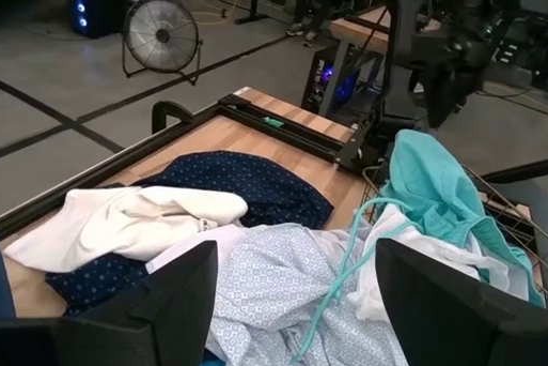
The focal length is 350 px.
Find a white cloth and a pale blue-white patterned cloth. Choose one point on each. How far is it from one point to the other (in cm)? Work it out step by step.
White cloth: pixel (128, 220), depth ≈ 44.5 cm
Pale blue-white patterned cloth: pixel (280, 269), depth ≈ 40.6 cm
Gap in the image plane ≈ 20.2 cm
Depth gap = 44.5 - 40.6 = 3.9 cm
Straight-line distance = √(gap in the image plane² + depth gap²) = √(20.2² + 3.9²) = 20.6 cm
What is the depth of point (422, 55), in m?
0.485
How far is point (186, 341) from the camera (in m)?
0.075
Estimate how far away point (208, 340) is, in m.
0.355
